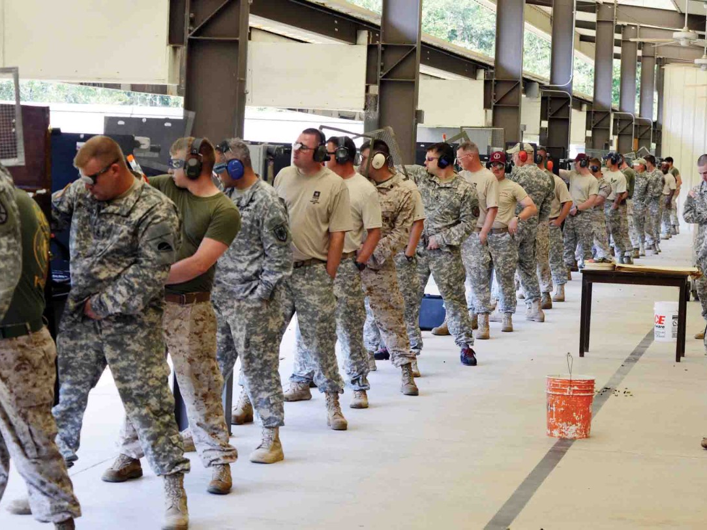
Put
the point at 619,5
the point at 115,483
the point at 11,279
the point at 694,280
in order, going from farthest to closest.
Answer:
1. the point at 619,5
2. the point at 694,280
3. the point at 115,483
4. the point at 11,279

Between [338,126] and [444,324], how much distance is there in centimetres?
1189

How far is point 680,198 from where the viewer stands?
42832 mm

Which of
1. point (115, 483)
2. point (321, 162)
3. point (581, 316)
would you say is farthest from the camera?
point (581, 316)

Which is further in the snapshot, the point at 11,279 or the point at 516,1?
the point at 516,1

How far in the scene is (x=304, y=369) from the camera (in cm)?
817

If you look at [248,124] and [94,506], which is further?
[248,124]

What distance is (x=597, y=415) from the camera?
26.4 feet

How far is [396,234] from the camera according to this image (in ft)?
28.1

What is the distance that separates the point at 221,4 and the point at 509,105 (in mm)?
11410

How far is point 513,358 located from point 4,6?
5.80m

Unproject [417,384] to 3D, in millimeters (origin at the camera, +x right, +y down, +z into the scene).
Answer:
(525, 981, 9067)

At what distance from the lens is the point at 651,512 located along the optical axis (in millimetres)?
5580

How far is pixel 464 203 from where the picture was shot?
985 centimetres

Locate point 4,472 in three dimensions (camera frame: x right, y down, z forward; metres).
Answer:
(-1.37, 0.82, 4.35)

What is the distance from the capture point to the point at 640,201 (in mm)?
23085

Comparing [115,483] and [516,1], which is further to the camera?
[516,1]

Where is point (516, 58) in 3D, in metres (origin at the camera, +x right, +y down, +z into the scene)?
(3.22, -4.09, 21.95)

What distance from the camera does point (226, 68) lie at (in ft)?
37.3

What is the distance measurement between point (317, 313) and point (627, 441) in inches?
87.0

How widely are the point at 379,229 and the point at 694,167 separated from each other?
37.3m

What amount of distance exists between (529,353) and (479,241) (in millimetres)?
1465

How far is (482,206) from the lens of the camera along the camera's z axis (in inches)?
455
